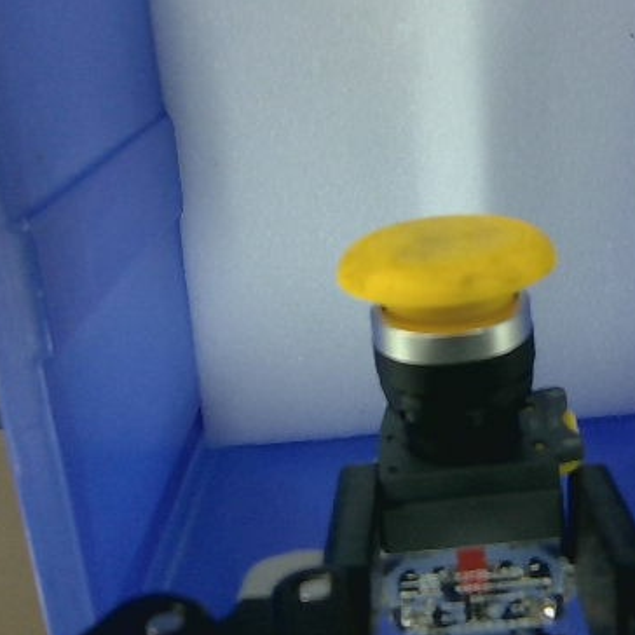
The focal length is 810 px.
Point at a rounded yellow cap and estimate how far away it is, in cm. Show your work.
Location: (438, 273)
Edges: (343, 288), (555, 258)
Span in the image = √((555 - 343)² + (288 - 258)²) = 214 px
Actual span ≈ 4.0 cm
Distance from the camera = focal length · actual span / span in the image = 810 · 4.0 / 214 = 15.1 cm
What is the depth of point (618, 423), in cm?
31.0
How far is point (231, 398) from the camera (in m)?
0.306
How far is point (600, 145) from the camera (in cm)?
28.2
